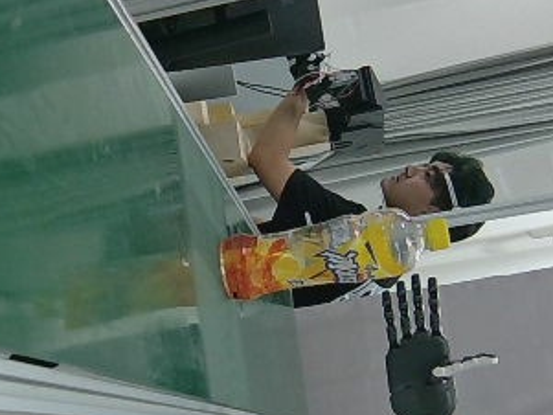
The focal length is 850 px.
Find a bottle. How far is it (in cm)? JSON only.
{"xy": [359, 259], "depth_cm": 87.3}
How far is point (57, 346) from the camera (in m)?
0.348
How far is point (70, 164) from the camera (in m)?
0.401
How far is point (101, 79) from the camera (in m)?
0.484
